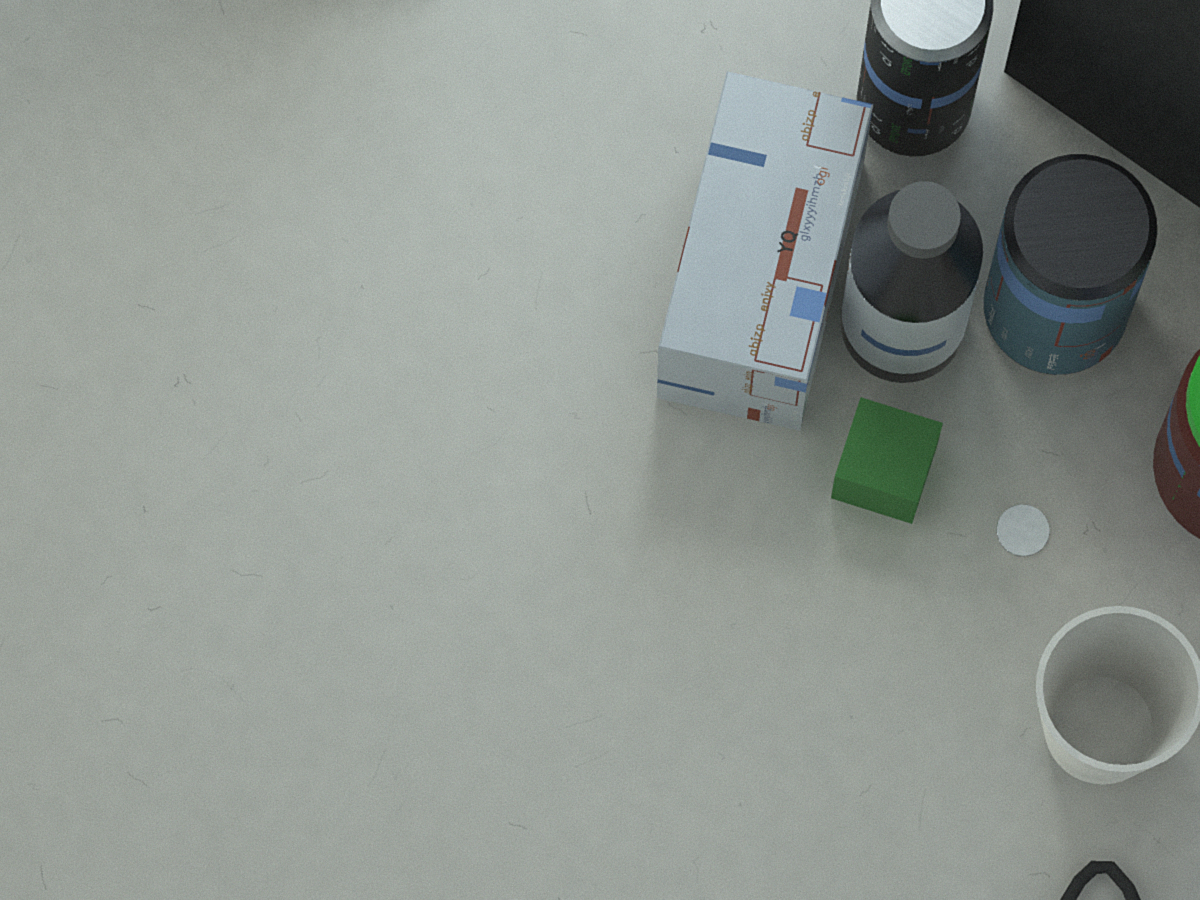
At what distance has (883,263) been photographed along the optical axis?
1973 mm

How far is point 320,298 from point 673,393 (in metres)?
0.168

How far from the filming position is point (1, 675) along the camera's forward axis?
6.744ft

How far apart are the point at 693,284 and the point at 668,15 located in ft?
0.575

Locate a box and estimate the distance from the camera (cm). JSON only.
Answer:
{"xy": [762, 251], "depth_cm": 202.2}

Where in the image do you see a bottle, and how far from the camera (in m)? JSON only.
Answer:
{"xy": [910, 283], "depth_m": 1.972}

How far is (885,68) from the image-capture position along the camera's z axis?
202.3 centimetres

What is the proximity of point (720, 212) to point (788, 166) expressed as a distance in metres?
0.037

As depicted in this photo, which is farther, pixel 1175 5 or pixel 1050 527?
pixel 1050 527

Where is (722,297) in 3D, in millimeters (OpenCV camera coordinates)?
(53, -66, 2017)

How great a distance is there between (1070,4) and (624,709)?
0.366 m

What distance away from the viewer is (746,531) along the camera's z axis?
2072mm

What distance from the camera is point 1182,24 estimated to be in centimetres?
194.3

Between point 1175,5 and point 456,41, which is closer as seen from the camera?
point 1175,5

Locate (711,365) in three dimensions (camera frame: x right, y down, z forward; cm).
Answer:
(4.9, -3.7, 201.8)

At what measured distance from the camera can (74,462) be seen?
81.94 inches

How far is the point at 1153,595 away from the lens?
206.3 centimetres

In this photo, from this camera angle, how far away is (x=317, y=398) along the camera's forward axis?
208.9 centimetres
